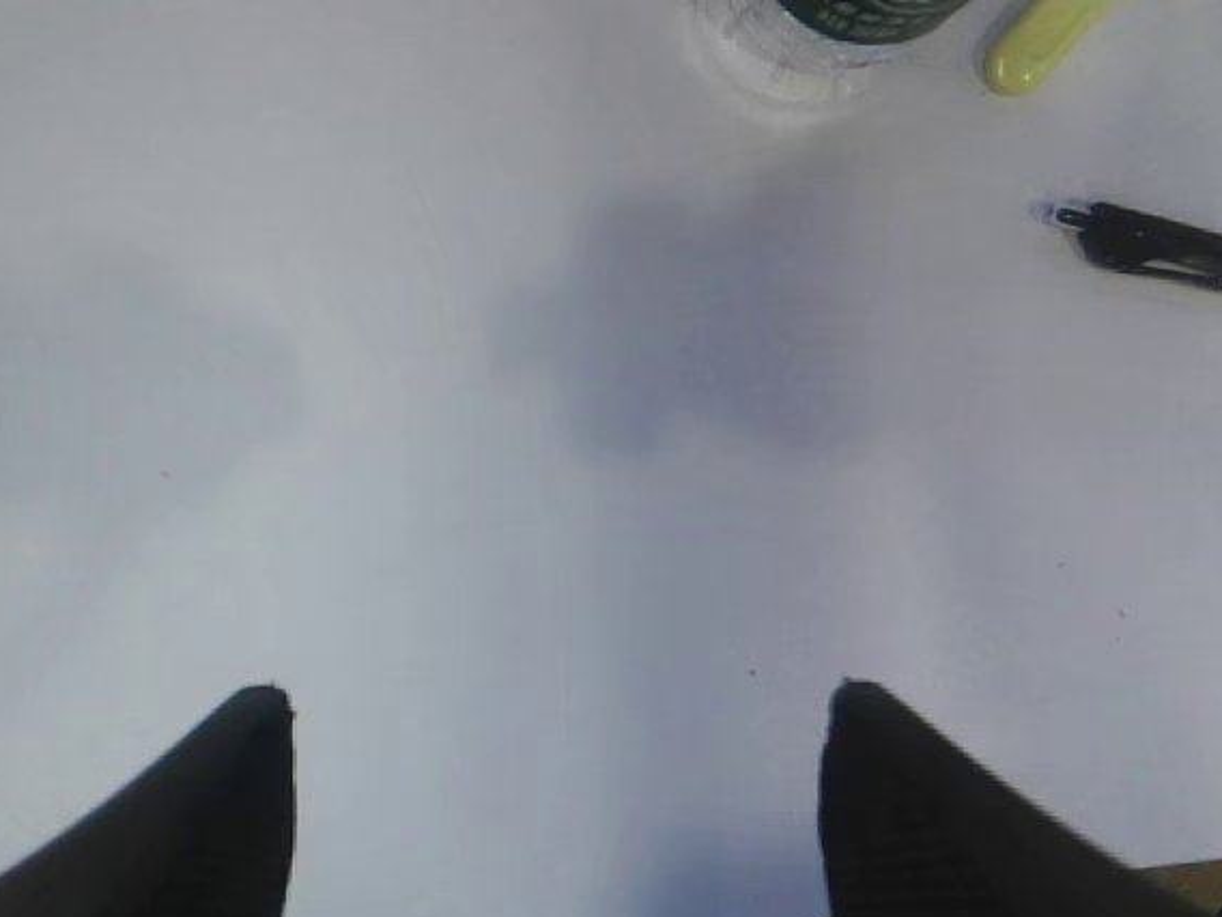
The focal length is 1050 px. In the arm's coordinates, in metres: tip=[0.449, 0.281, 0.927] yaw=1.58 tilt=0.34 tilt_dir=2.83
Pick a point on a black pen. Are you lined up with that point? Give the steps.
Black pen: pixel (1141, 240)
Going straight down, the gripper lands at: (482, 580)
Gap right in the image ~ 0.173 m
Gap up in the image ~ 0.091 m
Image right, in the arm's axes = (cos(yaw), sin(yaw)) = (cos(1.58), sin(1.58)) = (-0.009, 1.000)
Image up, in the arm's axes = (-sin(yaw), cos(yaw)) = (-1.000, -0.009)
Move = gap right * image right + gap up * image up = 0.173 * (-0.009, 1.000) + 0.091 * (-1.000, -0.009) = (-0.093, 0.172) m
Goal = tip + move = (0.449, 0.281) + (-0.093, 0.172) = (0.356, 0.453) m
Length of the move = sqrt((-0.093)**2 + 0.172**2) = 0.196 m
Lined up (within 0.02 m)? 0.196 >= 0.02, so no
